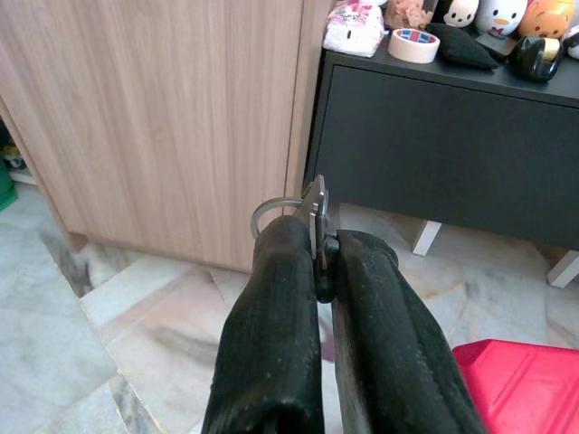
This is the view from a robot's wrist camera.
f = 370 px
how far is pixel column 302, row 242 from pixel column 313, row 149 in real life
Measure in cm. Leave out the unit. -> 72.5
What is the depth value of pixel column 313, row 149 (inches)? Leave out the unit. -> 31.2
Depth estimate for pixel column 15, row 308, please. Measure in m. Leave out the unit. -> 0.835
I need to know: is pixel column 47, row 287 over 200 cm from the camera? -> No.
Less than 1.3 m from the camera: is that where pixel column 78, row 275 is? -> Yes.
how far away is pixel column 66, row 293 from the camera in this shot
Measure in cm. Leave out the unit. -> 87.3
